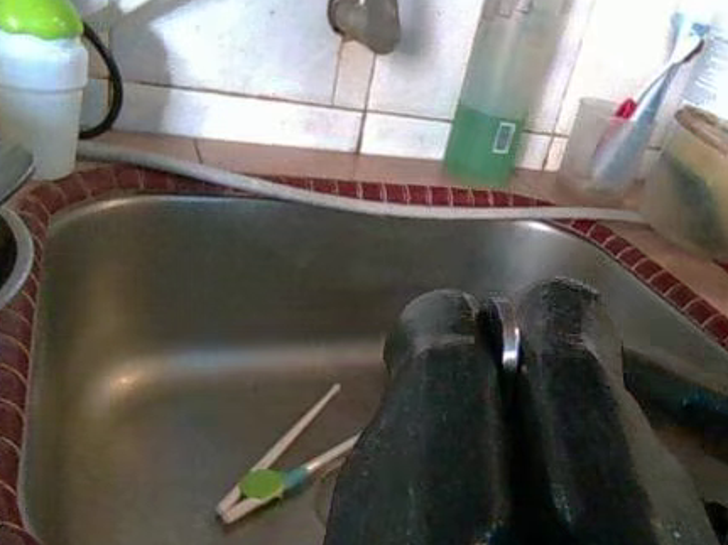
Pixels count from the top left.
1. Estimate depth: point [66, 284]. (Unit: cm) Roughly is fine. Answer in JSON.
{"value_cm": 39}
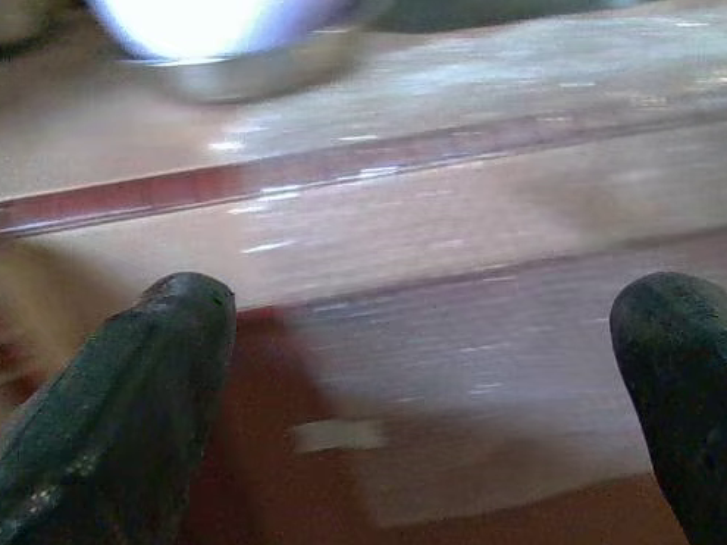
2. Estimate depth: point [275, 340]. (Unit: cm) Roughly is fine. Answer in JSON.
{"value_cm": 34}
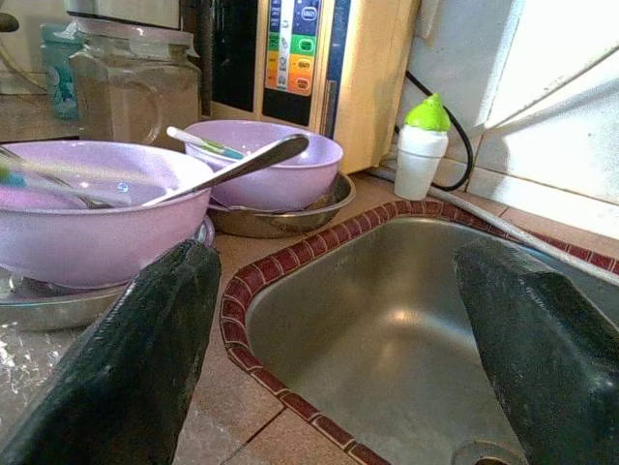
3. Estimate depth: point [395, 291]. (Unit: cm) Roughly is fine. Answer in JSON.
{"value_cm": 45}
